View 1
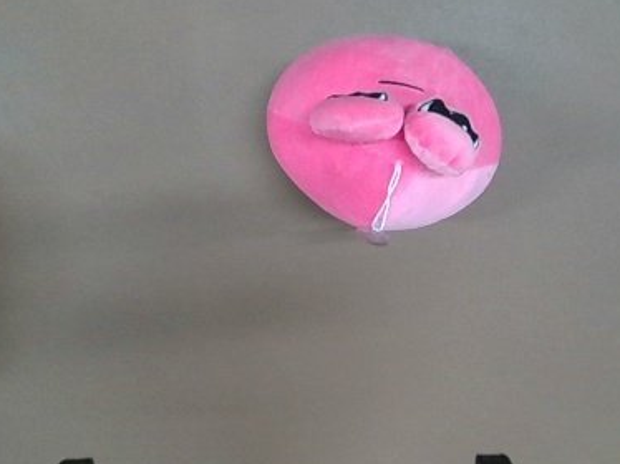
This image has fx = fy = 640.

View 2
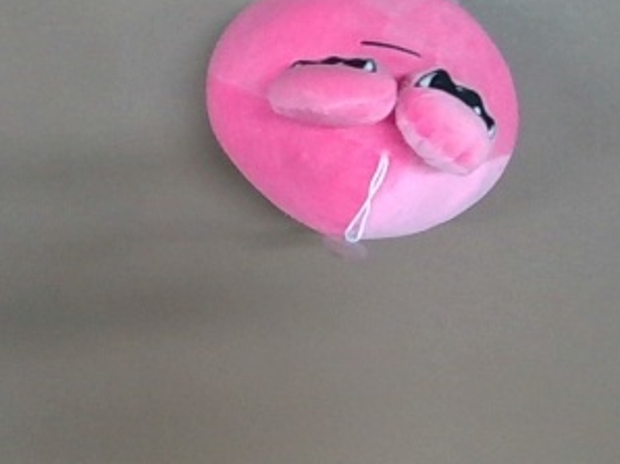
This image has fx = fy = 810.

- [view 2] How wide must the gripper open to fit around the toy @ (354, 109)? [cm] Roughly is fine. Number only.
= 17
